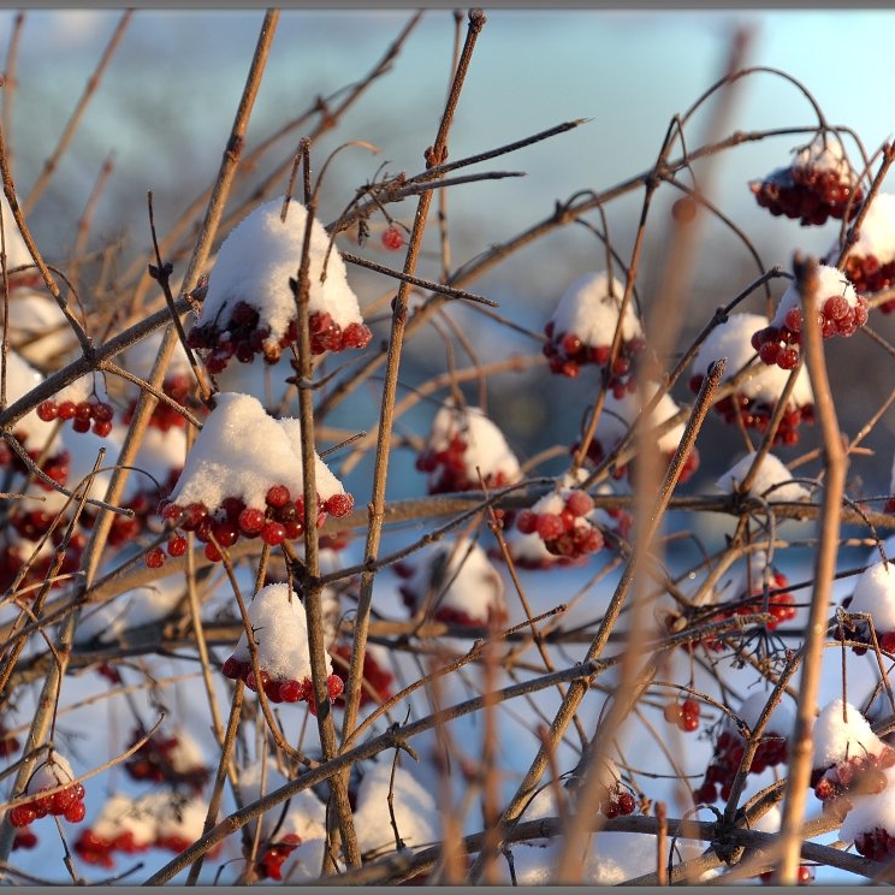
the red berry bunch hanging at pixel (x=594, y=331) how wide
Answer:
Something like 6.1 cm.
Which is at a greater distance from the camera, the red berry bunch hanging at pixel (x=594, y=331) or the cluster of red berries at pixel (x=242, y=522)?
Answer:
That's the red berry bunch hanging.
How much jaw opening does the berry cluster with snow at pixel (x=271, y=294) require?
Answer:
Around 6.7 cm across.
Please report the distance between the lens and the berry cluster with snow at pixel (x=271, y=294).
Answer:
65.9 cm.
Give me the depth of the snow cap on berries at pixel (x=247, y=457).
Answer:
Somewhere near 68.5 cm.
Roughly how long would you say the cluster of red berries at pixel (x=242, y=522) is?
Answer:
It's about 8.6 cm long.
